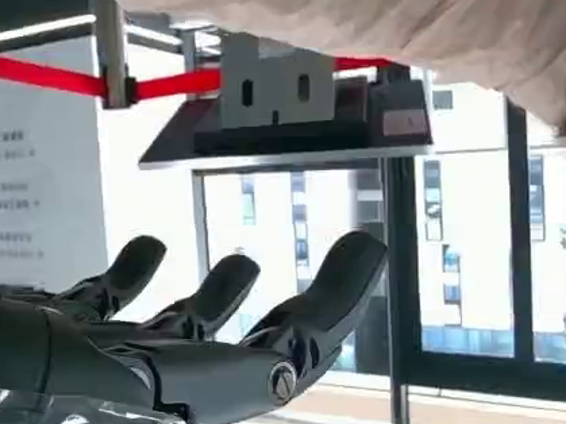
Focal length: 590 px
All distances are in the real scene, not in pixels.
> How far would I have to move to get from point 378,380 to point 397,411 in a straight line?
Measured in 3D, the distance from point 378,380 to point 397,411 is 0.6 feet.
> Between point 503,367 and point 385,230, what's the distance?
The distance separating point 503,367 and point 385,230 is roughly 3.0 feet.
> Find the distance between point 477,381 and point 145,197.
The segment joining point 477,381 and point 145,197 has a length of 6.7 feet.
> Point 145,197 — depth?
Along the camera's viewing axis, point 145,197 is 10.7 feet out.
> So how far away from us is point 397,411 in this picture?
The estimated depth of point 397,411 from the camera is 11.2 feet.
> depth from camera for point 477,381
The camera sees point 477,381 at a depth of 10.5 feet.
